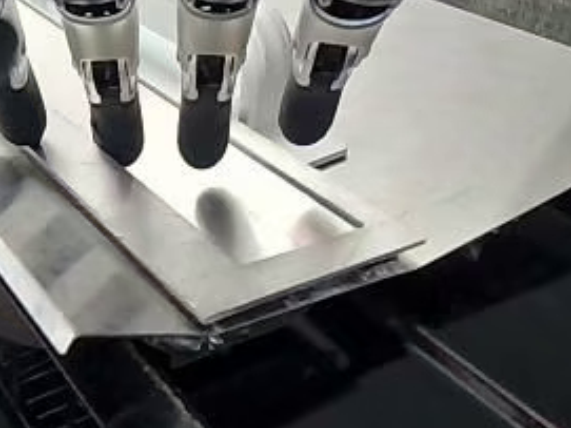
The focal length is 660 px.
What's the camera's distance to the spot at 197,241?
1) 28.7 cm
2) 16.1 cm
2)
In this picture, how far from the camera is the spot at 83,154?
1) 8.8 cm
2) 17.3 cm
2)
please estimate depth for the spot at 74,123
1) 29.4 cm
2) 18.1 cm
2)
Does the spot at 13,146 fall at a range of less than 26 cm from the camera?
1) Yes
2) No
1)
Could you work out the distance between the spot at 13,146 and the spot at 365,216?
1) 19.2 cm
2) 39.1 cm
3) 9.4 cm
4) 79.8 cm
3)
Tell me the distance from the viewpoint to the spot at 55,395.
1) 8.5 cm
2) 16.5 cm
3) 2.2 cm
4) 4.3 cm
2)
